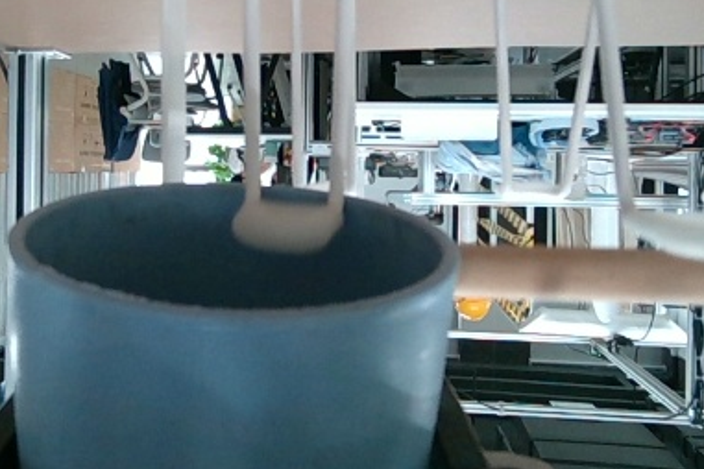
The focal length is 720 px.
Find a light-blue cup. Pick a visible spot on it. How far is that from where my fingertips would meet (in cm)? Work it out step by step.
Where the fingertips would meet: pixel (236, 426), depth ≈ 16.4 cm
Light-blue cup: pixel (228, 401), depth ≈ 9.1 cm
Forward = object depth - fingertip depth = 9.1 - 16.4 = -7.3 cm
Right of the fingertips ≈ 0.4 cm
Down from the fingertips ≈ -3.1 cm
Straight-line distance = √(forward² + right² + down²) = √((-7.3)² + 0.4² + (-3.1)²) = 7.9 cm
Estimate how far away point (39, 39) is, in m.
0.817
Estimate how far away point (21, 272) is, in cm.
10.0
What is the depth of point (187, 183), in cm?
14.8
